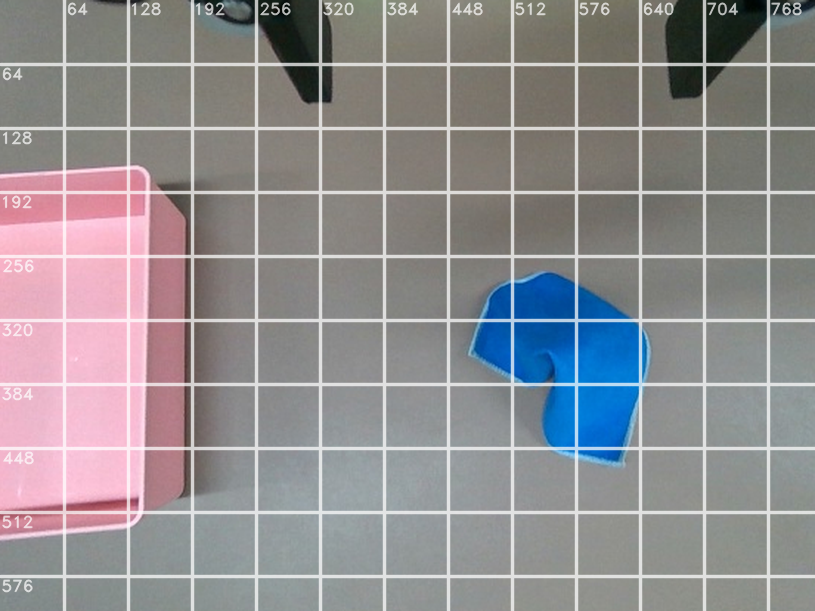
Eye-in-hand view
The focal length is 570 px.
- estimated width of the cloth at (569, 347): 19 centimetres
